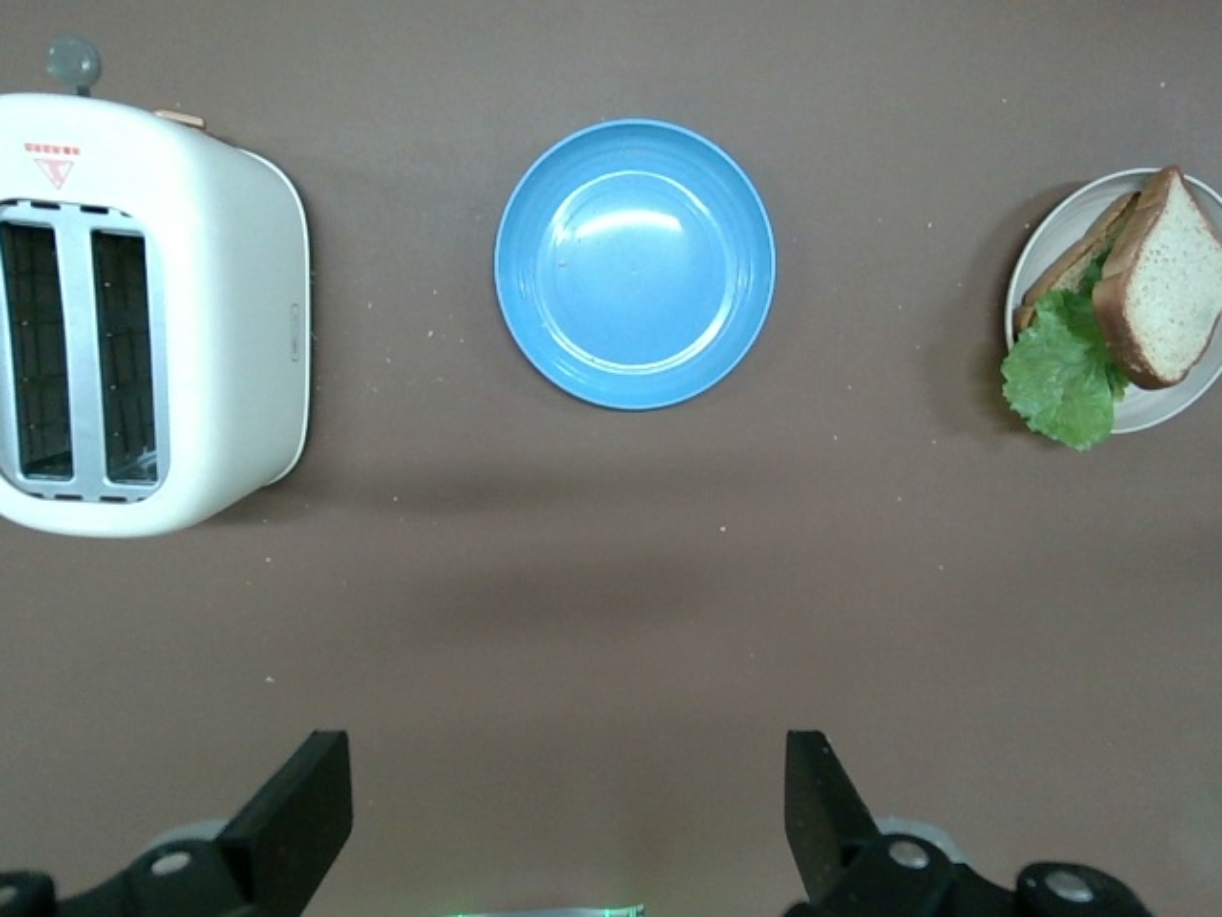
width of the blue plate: 19.7 cm
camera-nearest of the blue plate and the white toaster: the white toaster
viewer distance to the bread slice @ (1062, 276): 54.8 cm
